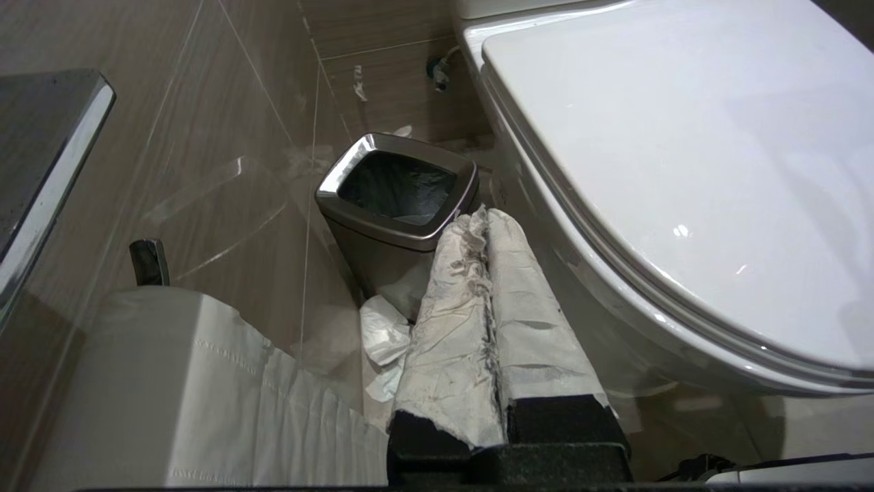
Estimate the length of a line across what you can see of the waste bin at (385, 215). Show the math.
Physical size ≈ 27.4 cm
Edge pixels: (355, 276), (422, 142)
Size in pixels = √((422 − 355)² + (276 − 142)²) = 150 px
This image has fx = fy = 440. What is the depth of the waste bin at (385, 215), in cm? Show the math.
Depth = focal length × physical size / size in pixels = 440 × 27.4 / 150 = 80.4 cm
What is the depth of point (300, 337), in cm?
56.6
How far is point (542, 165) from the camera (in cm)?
48.3
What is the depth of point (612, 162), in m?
0.440
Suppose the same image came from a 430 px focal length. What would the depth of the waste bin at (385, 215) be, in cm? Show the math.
Depth = focal length × physical size / size in pixels = 430 × 27.4 / 150 = 78.5 cm
